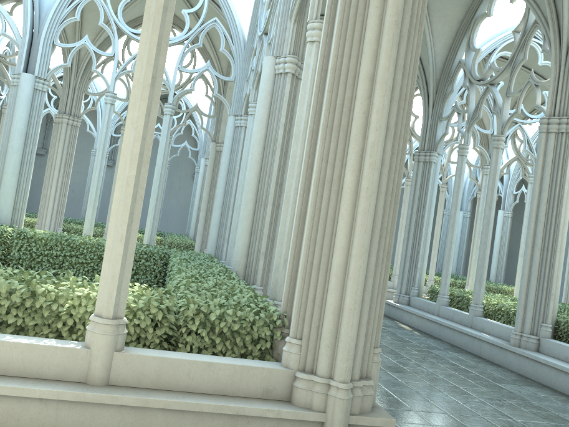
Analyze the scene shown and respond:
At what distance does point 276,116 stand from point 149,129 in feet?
13.3

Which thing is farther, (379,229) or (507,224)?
(507,224)

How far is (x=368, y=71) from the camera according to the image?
4.05 m

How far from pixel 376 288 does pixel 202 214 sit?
1311 centimetres

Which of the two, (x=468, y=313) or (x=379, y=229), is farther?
(x=468, y=313)

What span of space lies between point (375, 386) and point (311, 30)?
161 inches

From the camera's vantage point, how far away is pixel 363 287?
155 inches

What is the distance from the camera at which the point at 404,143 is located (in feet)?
14.1

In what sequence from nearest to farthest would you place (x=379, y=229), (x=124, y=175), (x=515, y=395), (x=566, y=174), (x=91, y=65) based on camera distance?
1. (x=124, y=175)
2. (x=379, y=229)
3. (x=515, y=395)
4. (x=566, y=174)
5. (x=91, y=65)

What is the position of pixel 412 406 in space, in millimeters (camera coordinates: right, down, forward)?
(1321, 1991, 5753)

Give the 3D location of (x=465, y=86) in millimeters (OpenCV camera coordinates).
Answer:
(4023, -2832, 12320)

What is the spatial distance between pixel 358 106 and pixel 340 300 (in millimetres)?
1420

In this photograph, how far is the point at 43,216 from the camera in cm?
1584

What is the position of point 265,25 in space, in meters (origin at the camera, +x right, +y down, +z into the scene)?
(-0.34, -3.45, 10.11)

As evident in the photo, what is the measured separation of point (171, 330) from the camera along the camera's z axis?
173 inches

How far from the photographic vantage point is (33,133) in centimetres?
1156

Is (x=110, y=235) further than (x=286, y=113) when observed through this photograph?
No

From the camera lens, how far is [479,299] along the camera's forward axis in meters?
10.5

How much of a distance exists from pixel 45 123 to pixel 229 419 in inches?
1068

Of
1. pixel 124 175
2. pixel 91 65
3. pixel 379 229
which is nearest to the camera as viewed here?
pixel 124 175

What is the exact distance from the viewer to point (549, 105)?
9.01 metres

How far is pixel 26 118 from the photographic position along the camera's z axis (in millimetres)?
11364

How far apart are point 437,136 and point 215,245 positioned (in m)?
5.89
